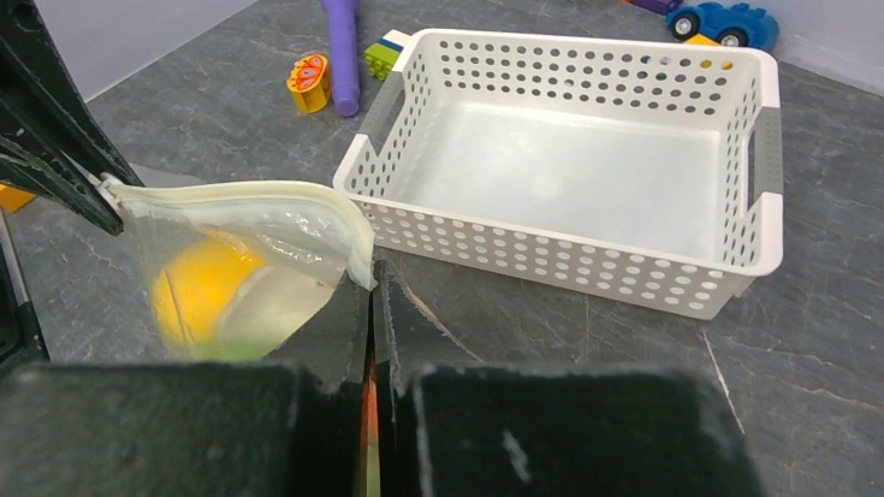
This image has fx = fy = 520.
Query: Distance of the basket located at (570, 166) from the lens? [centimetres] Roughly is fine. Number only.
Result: 47
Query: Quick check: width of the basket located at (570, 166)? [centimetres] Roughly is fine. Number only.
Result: 30
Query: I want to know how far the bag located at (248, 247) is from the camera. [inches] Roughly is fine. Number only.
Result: 7
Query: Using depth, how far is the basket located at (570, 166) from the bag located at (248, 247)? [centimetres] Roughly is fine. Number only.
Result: 37
